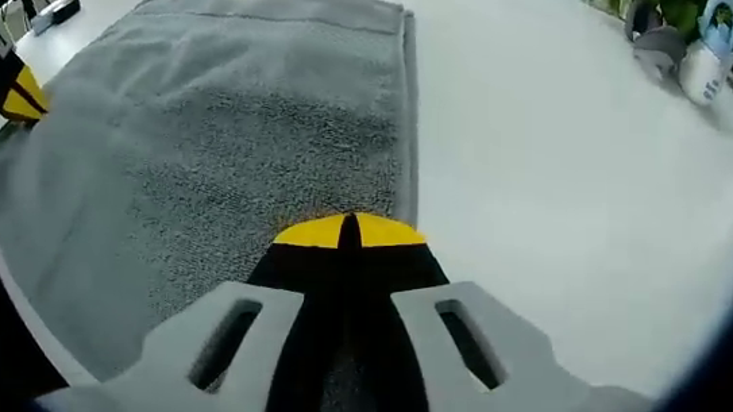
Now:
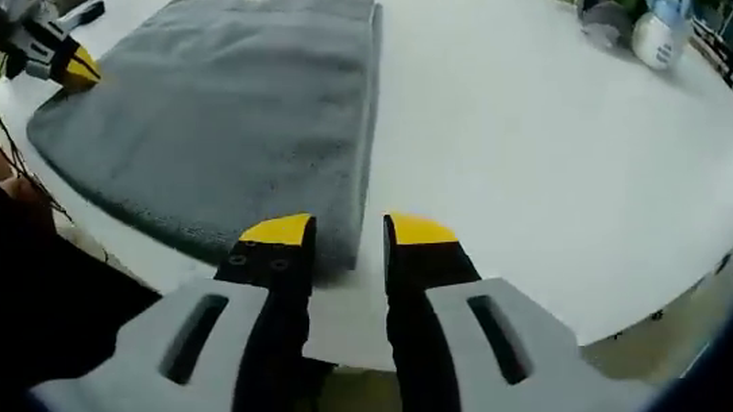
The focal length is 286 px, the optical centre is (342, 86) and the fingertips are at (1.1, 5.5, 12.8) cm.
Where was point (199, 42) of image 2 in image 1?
[161, 65]
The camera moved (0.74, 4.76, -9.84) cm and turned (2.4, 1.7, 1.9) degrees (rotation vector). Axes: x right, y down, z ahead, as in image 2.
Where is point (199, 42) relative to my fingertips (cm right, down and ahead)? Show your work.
Match in image 1: (161, 65)
Lens distortion: too large to triangulate
Estimated depth ≈ 28.9 cm
Right of the camera ≈ -16.1 cm
Down from the camera ≈ -5.0 cm
Offset = (right, down, depth) − fingertips = (-16.1, -5.0, 28.9) − (1.1, 5.5, 12.8) = (-17.2, -10.5, 16.1) cm
Would closing now pinch that exact spot? no
